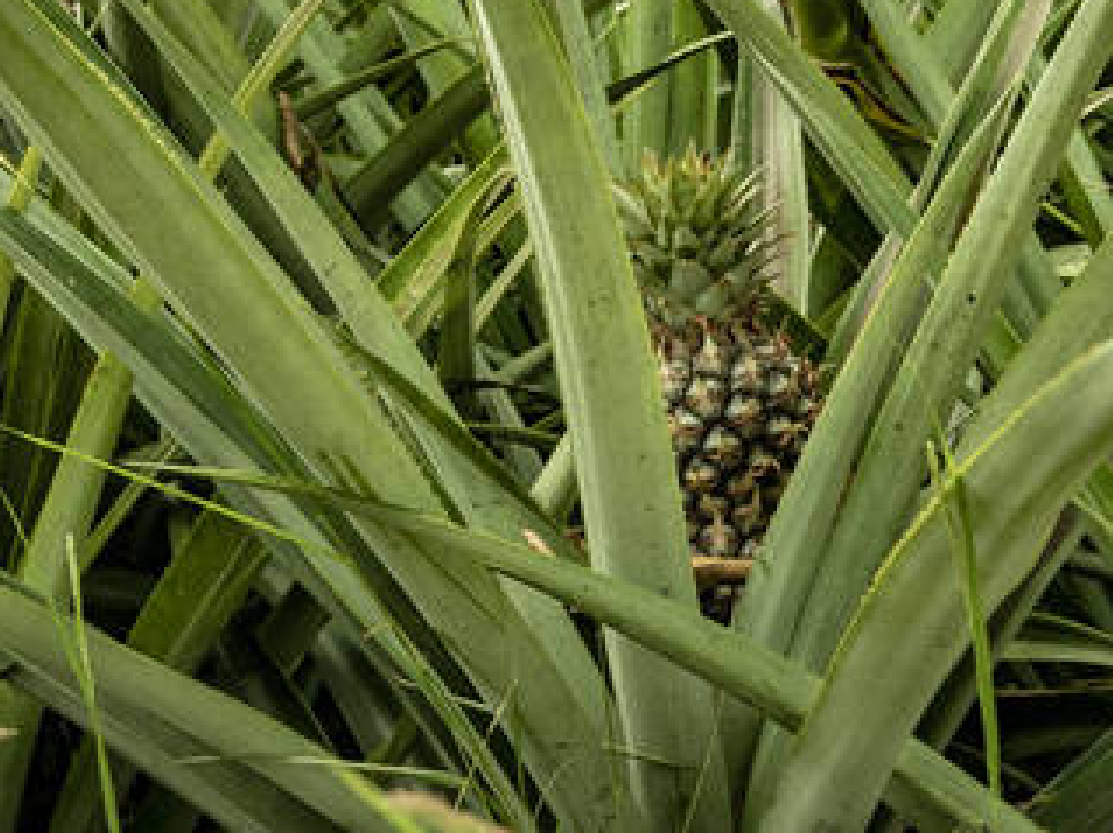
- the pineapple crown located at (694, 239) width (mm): 91
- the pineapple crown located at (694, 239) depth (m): 1.421
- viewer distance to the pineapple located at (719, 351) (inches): 55.6
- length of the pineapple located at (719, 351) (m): 0.248
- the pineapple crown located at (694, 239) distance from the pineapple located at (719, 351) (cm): 6.3
